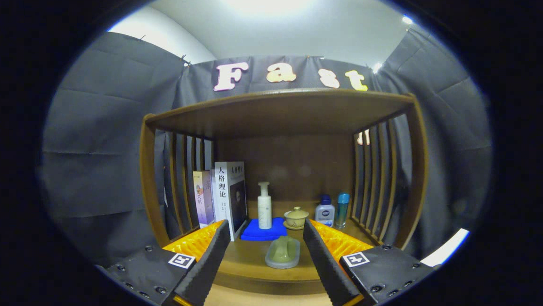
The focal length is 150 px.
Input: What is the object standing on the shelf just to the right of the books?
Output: It is a white pump bottle.
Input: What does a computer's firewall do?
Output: It filters network traffic to block unwanted connections.
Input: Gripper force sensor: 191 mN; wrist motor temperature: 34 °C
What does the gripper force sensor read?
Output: 191 mN
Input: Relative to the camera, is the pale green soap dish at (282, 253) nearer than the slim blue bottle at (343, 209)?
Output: Yes
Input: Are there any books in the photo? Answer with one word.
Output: Yes
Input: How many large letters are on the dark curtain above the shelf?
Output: There are four large letters.
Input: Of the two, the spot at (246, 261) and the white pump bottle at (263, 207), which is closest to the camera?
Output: The spot at (246, 261)
